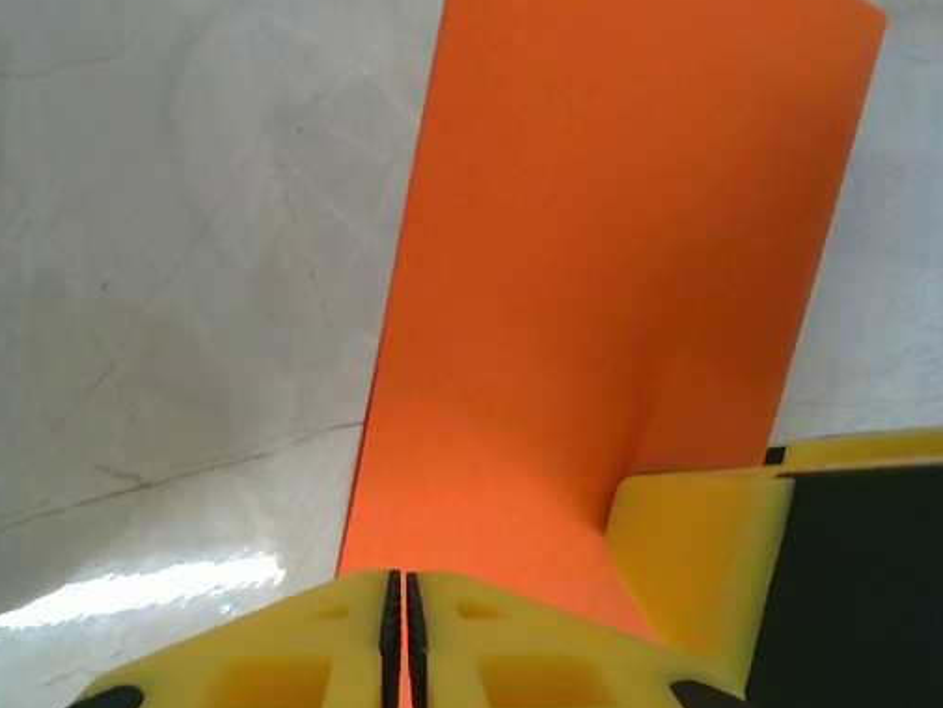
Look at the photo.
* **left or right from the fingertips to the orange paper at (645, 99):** right
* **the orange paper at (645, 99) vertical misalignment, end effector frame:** 53 mm up
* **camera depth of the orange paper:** 125 mm
